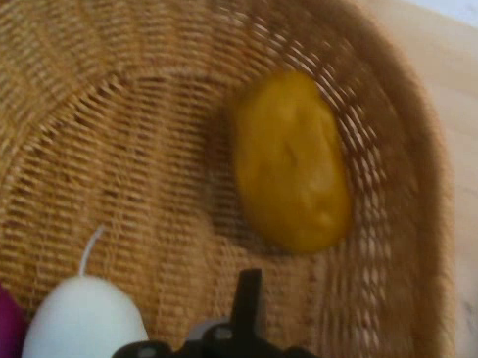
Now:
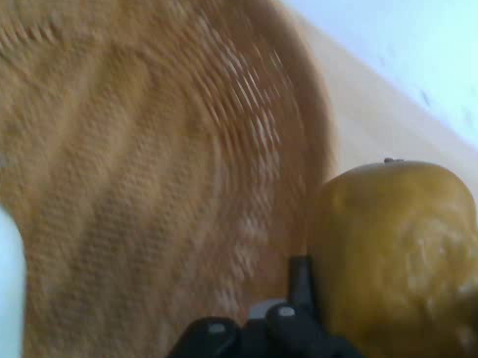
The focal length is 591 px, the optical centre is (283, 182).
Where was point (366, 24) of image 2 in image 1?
out of view
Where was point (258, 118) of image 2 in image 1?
[347, 116]
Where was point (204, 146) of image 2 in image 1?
hidden
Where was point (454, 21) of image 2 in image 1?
out of view
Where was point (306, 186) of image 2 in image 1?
[414, 178]
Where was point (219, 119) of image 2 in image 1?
hidden
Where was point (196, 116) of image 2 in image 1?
hidden
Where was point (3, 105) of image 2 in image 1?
[93, 169]
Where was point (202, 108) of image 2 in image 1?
hidden
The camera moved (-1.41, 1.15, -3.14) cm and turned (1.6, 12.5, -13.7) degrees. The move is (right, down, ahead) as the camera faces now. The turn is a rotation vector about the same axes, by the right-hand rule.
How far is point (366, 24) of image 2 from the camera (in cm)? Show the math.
Same point in image 1: out of view, so can't triangulate
Depth by eye: about 42.6 cm
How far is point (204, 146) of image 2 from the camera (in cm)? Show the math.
Same point in image 1: hidden, so can't triangulate
Depth by eye: about 35.7 cm
